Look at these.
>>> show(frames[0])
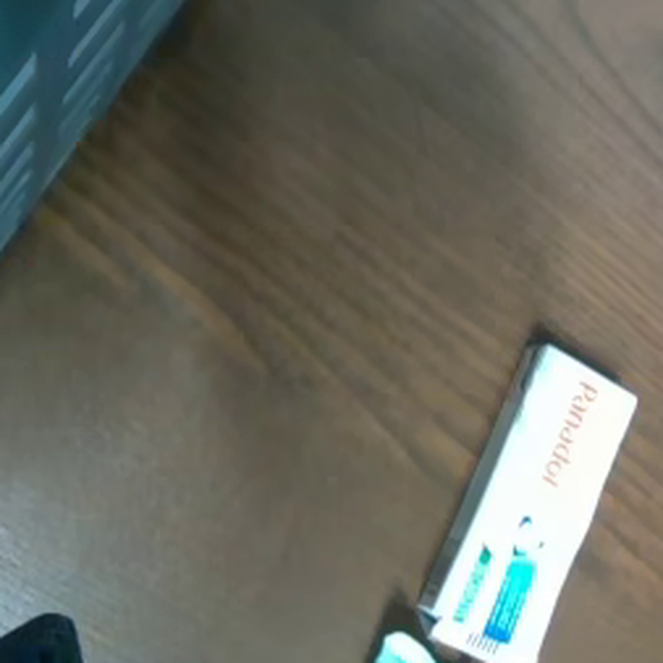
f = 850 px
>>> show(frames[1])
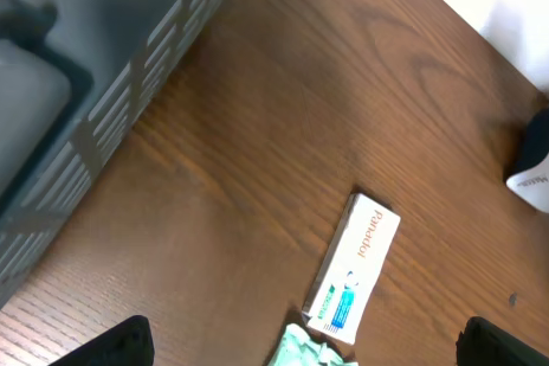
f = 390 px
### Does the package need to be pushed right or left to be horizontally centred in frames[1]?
left

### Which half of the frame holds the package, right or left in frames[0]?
right

